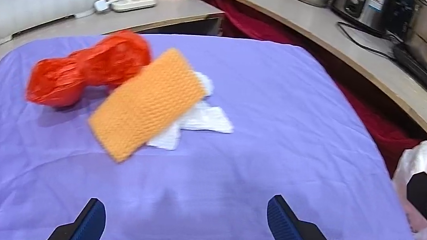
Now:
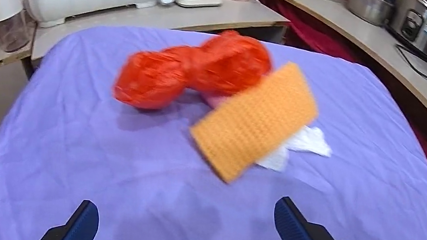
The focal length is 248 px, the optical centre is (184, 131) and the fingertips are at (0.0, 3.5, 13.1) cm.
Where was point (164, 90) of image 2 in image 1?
[63, 89]
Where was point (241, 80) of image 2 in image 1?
[121, 71]
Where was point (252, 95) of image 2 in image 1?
[134, 83]
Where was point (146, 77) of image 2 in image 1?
[48, 80]
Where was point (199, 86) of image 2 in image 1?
[94, 82]
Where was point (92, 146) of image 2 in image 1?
[16, 142]
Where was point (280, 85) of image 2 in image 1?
[160, 71]
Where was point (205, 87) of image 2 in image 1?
[98, 81]
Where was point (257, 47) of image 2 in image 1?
[132, 40]
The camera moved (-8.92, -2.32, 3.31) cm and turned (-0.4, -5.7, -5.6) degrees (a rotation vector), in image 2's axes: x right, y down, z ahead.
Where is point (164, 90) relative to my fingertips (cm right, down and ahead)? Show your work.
Match in image 1: (63, 89)
Lens distortion: too large to triangulate
Depth by eye ≈ 24.3 cm
Right of the camera = (x − centre x) × depth ÷ focal length = (164 − 184) × 24.3 ÷ 248 = -2.0 cm
Down from the camera = (y − centre y) × depth ÷ focal length = (90 − 131) × 24.3 ÷ 248 = -4.0 cm
From the fingertips = (right, down, depth) − fingertips = (-2.0, -4.0, 24.3) − (0.0, 3.5, 13.1) = (-2.0, -7.5, 11.2) cm
Is that point where the fingertips would close? no
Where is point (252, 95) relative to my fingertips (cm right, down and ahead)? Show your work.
Match in image 1: (134, 83)
Lens distortion: small
With the camera's turn undone = (134, 83) rotated by (0.4, 5.7, 5.6) degrees = (164, 78)
Shift in x = 164 − 252 = -88 px
Pixels from centre = 164 − 184 = -20 px
Depth = (focal length × move right − pixels from centre × move ahead) ÷ shift = (248 × (-8.92) − (-20) × 3.31) ÷ (-88) = (-2212.16 − (-66.2)) ÷ (-88) = -2145.96 ÷ (-88) = 24.4 cm
Right of the camera ≈ 6.9 cm
Down from the camera ≈ -3.6 cm
From the fingertips = (right, down, depth) − fingertips = (6.9, -3.6, 24.4) − (0.0, 3.5, 13.1) = (6.9, -7.1, 11.3) cm
Is that point where the fingertips would close? no
